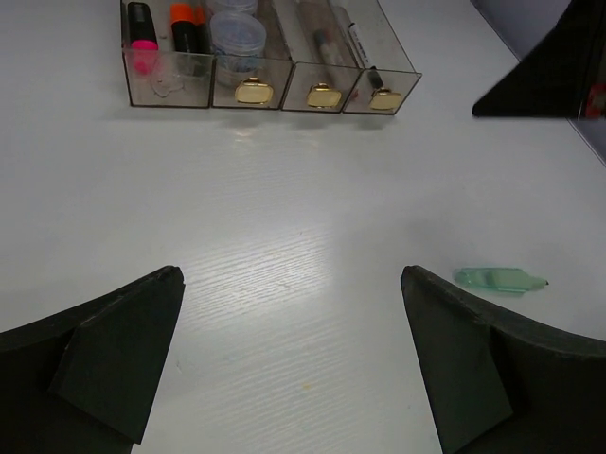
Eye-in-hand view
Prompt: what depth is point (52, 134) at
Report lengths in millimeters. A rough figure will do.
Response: Looks like 326 millimeters.

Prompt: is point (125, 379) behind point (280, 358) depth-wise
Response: no

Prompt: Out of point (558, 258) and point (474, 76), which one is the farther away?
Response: Point (474, 76), it's more distant.

